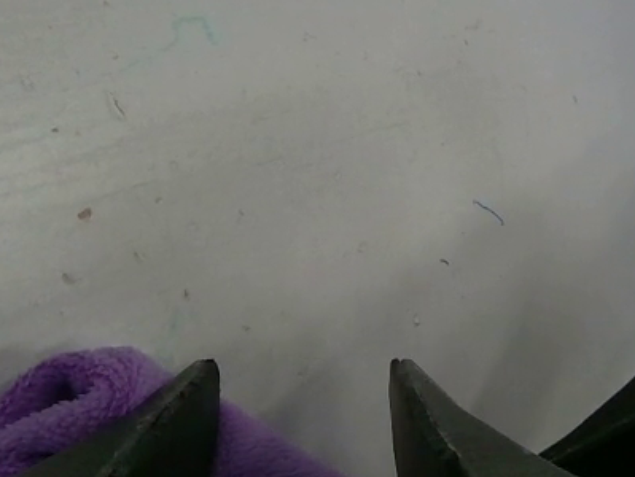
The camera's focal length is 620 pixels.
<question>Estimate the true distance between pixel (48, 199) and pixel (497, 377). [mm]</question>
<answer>Close to 186 millimeters.</answer>
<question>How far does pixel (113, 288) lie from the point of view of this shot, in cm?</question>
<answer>14.7 centimeters, roughly.</answer>
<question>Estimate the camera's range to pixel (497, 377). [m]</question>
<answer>It's about 0.251 meters away.</answer>
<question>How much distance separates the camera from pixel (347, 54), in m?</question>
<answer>0.223 meters from the camera.</answer>
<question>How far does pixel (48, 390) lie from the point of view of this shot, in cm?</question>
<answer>I'd estimate 12.7 centimeters.</answer>
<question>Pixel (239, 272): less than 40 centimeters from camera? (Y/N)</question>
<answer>Y.</answer>
